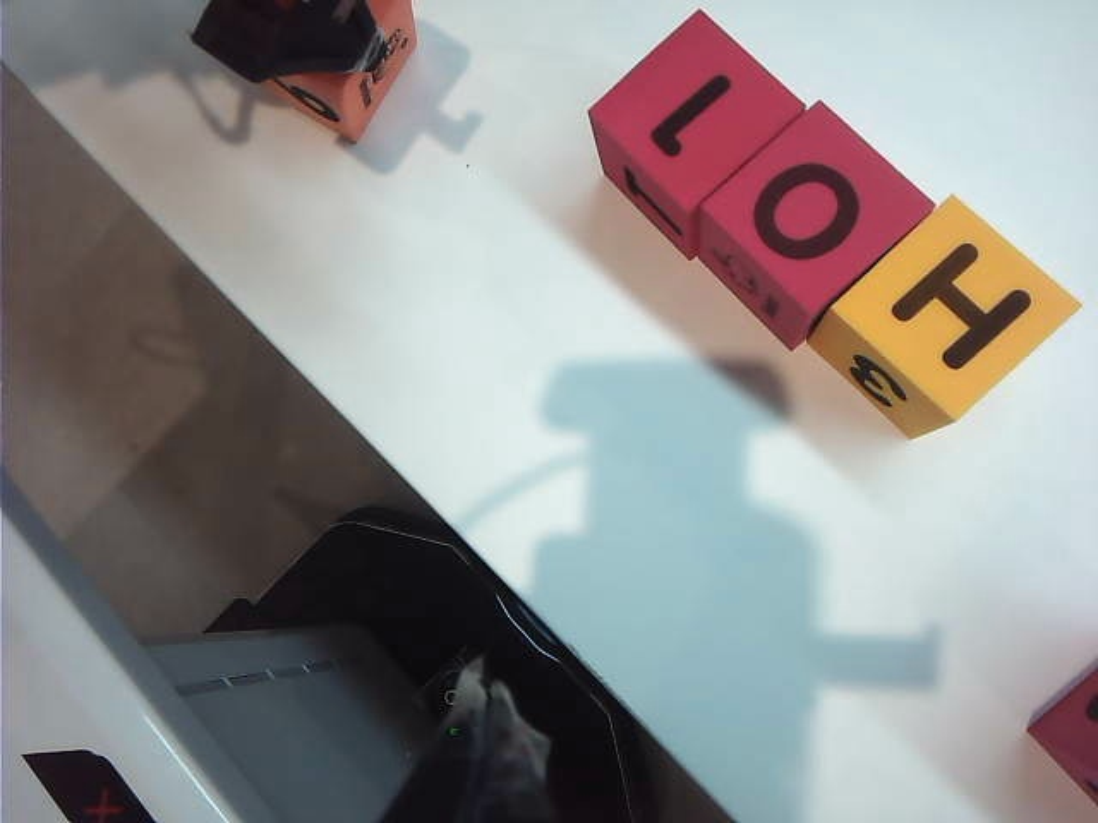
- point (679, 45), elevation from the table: 5.1 cm
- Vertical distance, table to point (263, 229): 0.0 cm
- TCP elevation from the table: 19.7 cm
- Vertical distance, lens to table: 29.4 cm
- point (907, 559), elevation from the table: 0.0 cm
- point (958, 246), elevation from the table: 5.3 cm
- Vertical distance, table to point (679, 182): 5.1 cm
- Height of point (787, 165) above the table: 5.2 cm
